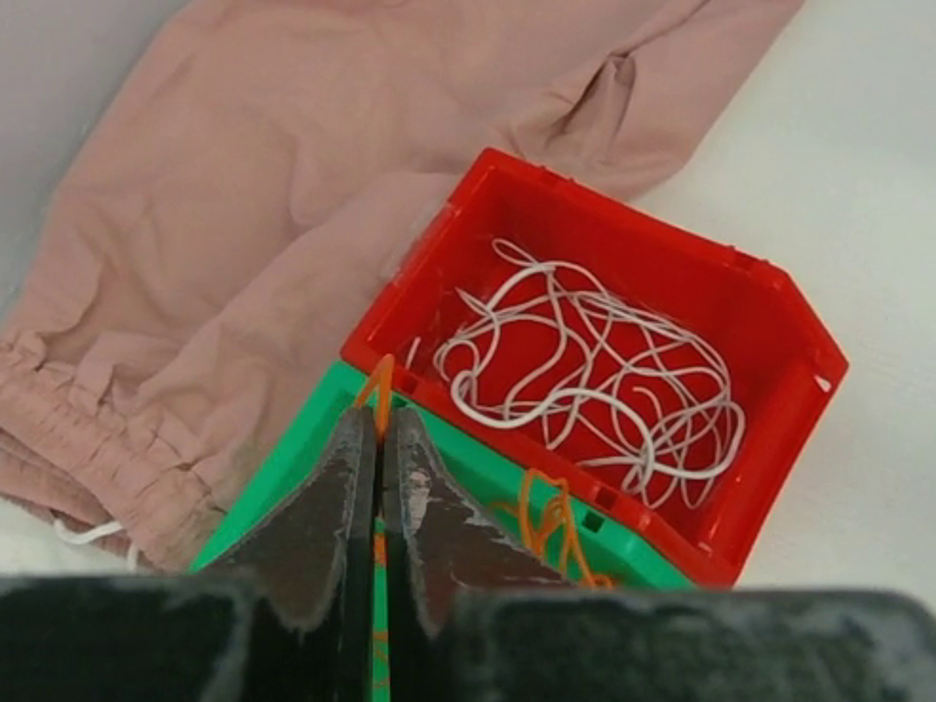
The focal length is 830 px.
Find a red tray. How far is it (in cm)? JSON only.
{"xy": [674, 273], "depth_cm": 35.5}
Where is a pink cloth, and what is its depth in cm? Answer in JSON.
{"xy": [533, 10], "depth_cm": 47.8}
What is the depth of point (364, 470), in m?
0.110
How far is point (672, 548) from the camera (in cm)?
30.1
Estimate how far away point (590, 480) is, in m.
0.305
